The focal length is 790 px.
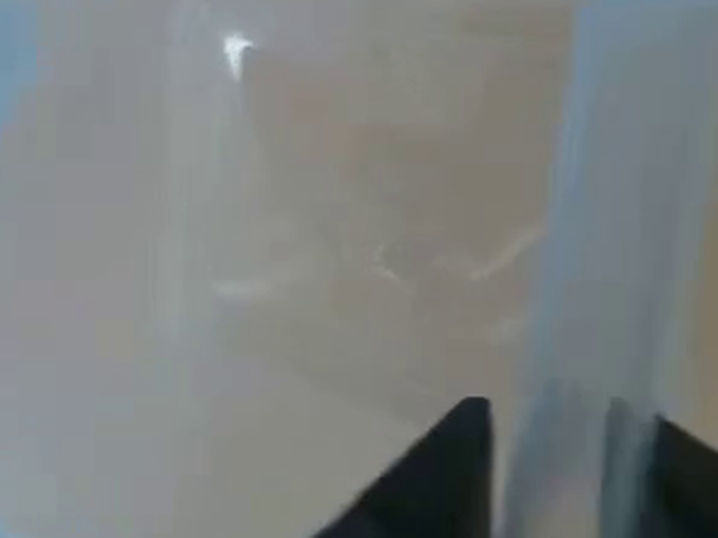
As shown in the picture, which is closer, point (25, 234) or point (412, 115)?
point (412, 115)

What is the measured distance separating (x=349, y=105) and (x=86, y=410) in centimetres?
18.3

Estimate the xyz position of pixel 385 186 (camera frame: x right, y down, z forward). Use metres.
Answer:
(0.009, -0.025, 0.244)

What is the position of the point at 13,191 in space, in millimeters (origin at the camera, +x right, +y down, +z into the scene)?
(-139, -32, 351)

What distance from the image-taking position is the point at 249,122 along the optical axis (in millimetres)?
274

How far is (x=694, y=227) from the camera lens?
0.189m

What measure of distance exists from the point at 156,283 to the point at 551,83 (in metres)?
0.170

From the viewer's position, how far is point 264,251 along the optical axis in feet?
0.904

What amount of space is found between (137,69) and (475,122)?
5.45 inches

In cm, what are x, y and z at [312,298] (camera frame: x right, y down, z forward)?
(-1.4, 1.0, 26.5)

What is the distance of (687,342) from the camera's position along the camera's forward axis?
0.634ft

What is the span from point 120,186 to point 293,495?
0.433 feet

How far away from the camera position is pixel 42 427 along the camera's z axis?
0.367m

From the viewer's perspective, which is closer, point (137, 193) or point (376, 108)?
point (376, 108)

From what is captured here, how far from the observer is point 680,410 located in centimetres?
19.5

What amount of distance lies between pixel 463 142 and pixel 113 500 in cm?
21.9

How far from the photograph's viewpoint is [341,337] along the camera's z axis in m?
0.260

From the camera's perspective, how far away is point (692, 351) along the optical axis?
7.57 inches

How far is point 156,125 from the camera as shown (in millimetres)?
299

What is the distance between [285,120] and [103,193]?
9.3 cm
